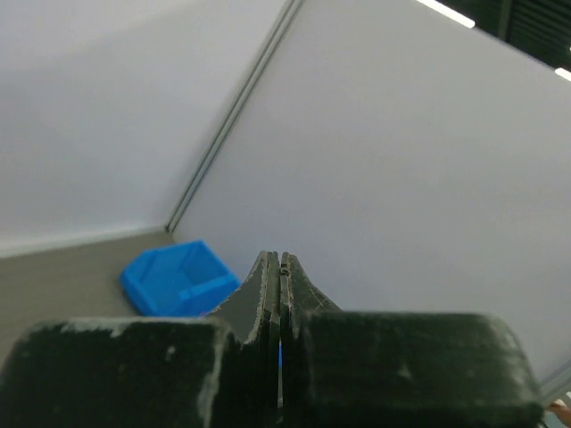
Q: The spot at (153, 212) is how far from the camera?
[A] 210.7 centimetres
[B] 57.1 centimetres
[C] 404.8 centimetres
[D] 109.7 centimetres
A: [D]
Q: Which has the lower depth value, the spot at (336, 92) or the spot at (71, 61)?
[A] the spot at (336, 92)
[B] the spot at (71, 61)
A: [B]
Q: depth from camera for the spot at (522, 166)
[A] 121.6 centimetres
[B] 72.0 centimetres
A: [B]
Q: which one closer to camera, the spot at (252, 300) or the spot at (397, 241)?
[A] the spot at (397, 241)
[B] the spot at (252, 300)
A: [B]
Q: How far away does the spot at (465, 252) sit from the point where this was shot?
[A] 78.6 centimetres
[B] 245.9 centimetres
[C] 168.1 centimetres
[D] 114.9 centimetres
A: [A]
